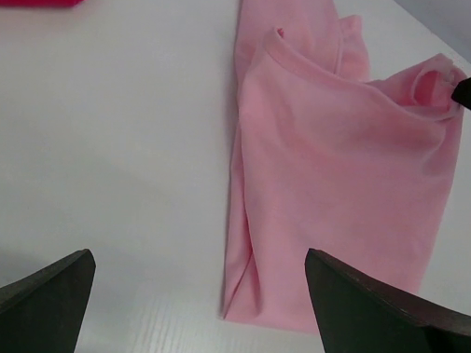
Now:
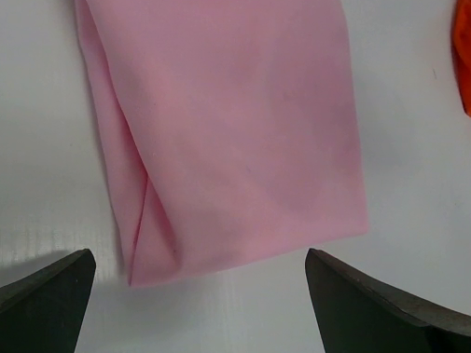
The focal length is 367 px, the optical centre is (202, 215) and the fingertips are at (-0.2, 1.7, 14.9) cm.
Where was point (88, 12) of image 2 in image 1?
[240, 154]
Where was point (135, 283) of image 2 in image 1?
[227, 319]
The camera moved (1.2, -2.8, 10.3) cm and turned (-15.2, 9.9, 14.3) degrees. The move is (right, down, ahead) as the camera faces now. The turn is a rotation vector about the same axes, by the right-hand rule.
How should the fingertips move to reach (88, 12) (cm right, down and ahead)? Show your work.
Same point in image 1: (240, 154)
Lens distortion: small
Without the rotation = (240, 154) rotated by (15.2, -9.9, -14.3) degrees = (147, 47)
Shift in x = 147 − 88 = 59 px
Pixels from centre = 147 − 202 = -55 px
Depth = (focal length × move right − pixels from centre × move ahead) ÷ shift = (367 × 1.2 − (-55) × 10.3) ÷ 59 = (440.4 − (-566.5)) ÷ 59 = 1006.9 ÷ 59 = 17.1 cm
Right of the camera ≈ -5.4 cm
Down from the camera ≈ -9.6 cm
Offset = (right, down, depth) − fingertips = (-5.4, -9.6, 17.1) − (-0.2, 1.7, 14.9) = (-5.2, -11.3, 2.2) cm
Would closing now pinch that exact spot? no
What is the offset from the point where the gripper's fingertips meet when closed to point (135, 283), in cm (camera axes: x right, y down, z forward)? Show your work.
Same point in image 1: (227, 319)
Lens distortion: small
Without the rotation = (227, 319) rotated by (15.2, -9.9, -14.3) degrees = (176, 218)
Shift in y = 218 − 283 = -65 px
Pixels from centre = 218 − 215 = 3 px
Depth = (focal length × move down − pixels from centre × move ahead) ÷ shift = (367 × (-2.8) − 3 × 10.3) ÷ (-65) = (-1027.6 − 30.9) ÷ (-65) = -1058.5 ÷ (-65) = 16.3 cm
Right of the camera = (x − centre x) × depth ÷ focal length = (135 − 202) × 16.3 ÷ 367 = -3.0 cm
Down from the camera = (y − centre y) × depth ÷ focal length = (283 − 215) × 16.3 ÷ 367 = 3.0 cm
Offset = (right, down, depth) − fingertips = (-3.0, 3.0, 16.3) − (-0.2, 1.7, 14.9) = (-2.8, 1.3, 1.4) cm
Would closing now pinch that exact spot? no
